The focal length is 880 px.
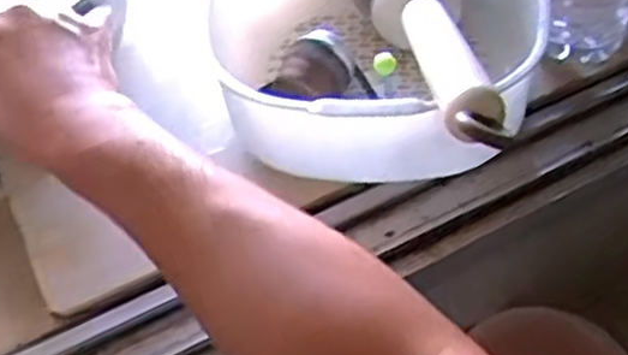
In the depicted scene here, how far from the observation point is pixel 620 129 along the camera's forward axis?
54.6cm

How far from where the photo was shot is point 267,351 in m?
0.368

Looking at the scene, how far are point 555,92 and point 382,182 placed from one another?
133mm

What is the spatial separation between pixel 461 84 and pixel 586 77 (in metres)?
0.206

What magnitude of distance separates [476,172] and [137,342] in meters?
0.218

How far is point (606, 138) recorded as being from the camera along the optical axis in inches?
21.36

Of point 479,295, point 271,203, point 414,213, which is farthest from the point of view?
point 479,295

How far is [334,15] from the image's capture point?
622mm

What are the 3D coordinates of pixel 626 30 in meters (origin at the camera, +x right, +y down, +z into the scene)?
(0.207, -0.097, 0.575)

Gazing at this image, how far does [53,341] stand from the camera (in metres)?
0.476

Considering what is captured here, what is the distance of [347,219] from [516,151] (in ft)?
0.377

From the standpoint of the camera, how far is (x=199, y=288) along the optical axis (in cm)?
38.8

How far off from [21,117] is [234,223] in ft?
0.417

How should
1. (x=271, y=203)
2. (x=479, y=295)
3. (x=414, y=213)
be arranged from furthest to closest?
(x=479, y=295) → (x=414, y=213) → (x=271, y=203)

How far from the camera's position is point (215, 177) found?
40.2cm

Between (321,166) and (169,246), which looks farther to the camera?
(321,166)

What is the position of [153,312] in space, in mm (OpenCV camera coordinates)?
(-86, 71, 473)

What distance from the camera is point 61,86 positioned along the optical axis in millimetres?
430

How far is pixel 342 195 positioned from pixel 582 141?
0.155m

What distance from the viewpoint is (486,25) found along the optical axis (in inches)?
22.92

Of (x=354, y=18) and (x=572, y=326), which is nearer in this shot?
(x=572, y=326)

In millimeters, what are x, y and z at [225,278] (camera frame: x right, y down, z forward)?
(-38, 43, 382)

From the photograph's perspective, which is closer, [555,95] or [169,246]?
[169,246]
